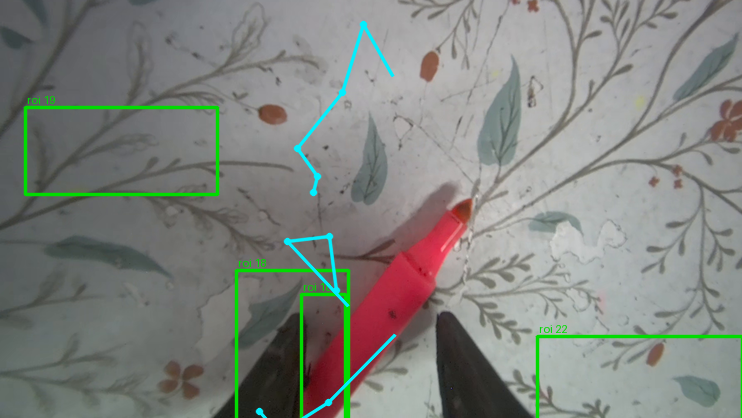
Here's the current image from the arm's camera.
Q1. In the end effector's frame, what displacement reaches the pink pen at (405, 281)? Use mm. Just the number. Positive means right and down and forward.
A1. [10, -21, 0]

